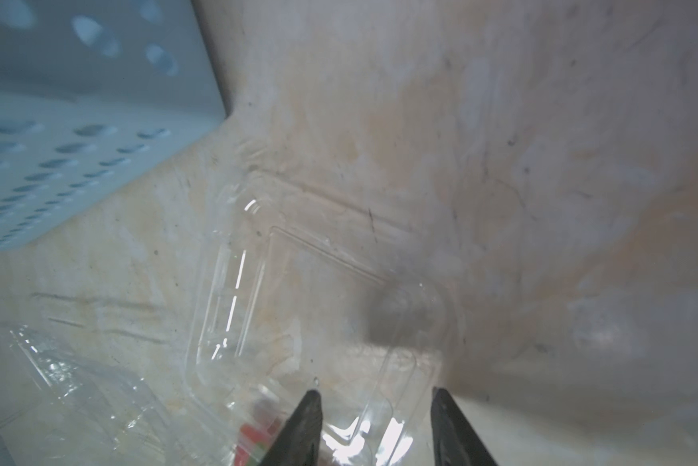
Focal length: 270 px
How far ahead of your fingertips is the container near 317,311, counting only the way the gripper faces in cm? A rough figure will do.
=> 2 cm
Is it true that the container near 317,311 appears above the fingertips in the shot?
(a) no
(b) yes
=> b
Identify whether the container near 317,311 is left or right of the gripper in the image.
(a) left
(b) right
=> a
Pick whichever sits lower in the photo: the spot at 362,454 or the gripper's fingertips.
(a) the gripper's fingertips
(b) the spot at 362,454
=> b
